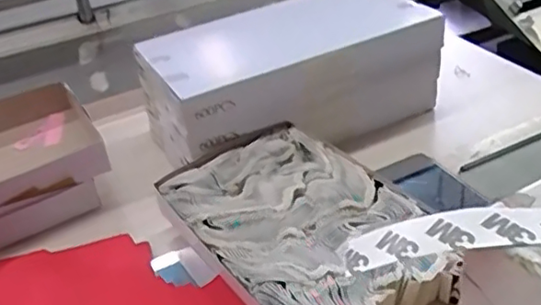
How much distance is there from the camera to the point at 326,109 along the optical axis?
660 mm

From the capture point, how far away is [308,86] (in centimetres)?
63.1

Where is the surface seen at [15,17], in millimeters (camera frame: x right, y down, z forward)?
(-463, -244, 1073)

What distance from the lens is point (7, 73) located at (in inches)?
42.64

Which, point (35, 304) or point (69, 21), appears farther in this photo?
point (69, 21)

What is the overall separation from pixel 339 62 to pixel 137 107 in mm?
289

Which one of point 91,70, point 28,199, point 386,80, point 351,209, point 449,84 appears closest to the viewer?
point 351,209

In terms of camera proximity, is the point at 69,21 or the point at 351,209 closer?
the point at 351,209

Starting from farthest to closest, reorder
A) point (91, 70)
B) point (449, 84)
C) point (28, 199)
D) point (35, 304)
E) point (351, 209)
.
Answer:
point (91, 70) → point (449, 84) → point (28, 199) → point (351, 209) → point (35, 304)

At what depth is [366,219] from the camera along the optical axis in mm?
501

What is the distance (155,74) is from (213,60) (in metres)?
0.074

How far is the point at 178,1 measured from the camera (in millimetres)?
1192

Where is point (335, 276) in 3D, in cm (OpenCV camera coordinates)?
(4.8, 9.1, 44.9)

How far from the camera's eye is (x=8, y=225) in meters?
0.569

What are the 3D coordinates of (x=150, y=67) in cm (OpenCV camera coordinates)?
(-12.6, -8.9, 62.6)

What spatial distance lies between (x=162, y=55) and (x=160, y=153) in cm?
11.0

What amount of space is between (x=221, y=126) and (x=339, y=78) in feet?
0.469

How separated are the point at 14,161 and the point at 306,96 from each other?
0.318 metres

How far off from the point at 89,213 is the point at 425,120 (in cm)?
39.3

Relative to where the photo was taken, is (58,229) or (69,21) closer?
(58,229)

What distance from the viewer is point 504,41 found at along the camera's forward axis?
6.218 feet

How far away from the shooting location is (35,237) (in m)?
0.589

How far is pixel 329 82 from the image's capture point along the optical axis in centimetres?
64.2
